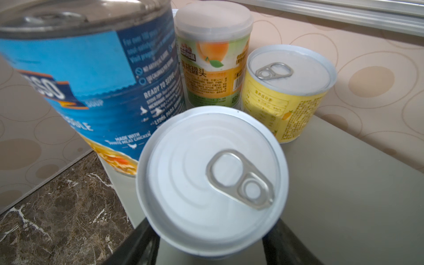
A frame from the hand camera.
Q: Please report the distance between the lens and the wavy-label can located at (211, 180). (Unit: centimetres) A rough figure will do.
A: Looks like 7 cm.
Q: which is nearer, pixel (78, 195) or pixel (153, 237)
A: The nearer one is pixel (153, 237).
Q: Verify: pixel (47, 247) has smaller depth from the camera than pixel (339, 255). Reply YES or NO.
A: NO.
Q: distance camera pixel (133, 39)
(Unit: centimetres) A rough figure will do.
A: Maybe 6 cm.
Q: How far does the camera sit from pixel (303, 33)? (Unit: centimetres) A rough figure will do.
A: About 29 cm from the camera.
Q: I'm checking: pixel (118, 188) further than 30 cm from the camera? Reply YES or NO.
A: NO.
